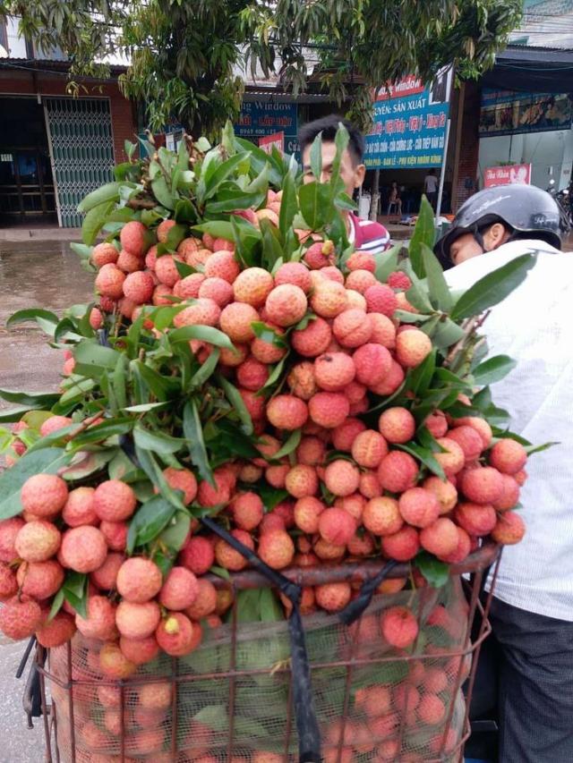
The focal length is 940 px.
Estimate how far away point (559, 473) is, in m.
1.789
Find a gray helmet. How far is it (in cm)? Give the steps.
Position in the image: (507, 211)
Endpoints: (438, 241), (558, 207)
Apparent size = √((558 - 438)² + (241 - 207)²) = 125 px
Physical size ≈ 26.0 cm
Distance = focal length × physical size / apparent size = 940 × 26.0 / 125 = 195.5 cm
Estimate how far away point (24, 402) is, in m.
1.713
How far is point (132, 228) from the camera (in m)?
1.703
